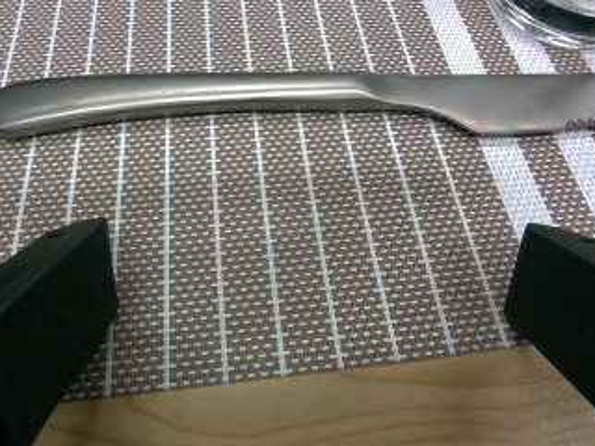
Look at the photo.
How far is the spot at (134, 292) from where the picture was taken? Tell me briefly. The spot at (134, 292) sits 0.095 meters from the camera.
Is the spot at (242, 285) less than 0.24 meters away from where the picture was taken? yes
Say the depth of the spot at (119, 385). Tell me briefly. The spot at (119, 385) has a depth from the camera of 0.086 meters.
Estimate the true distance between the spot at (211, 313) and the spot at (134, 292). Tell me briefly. The spot at (134, 292) lies at a distance from the spot at (211, 313) of about 0.019 meters.
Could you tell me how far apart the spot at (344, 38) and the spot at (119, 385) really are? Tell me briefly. Between the spot at (344, 38) and the spot at (119, 385), the distance is 0.122 meters.
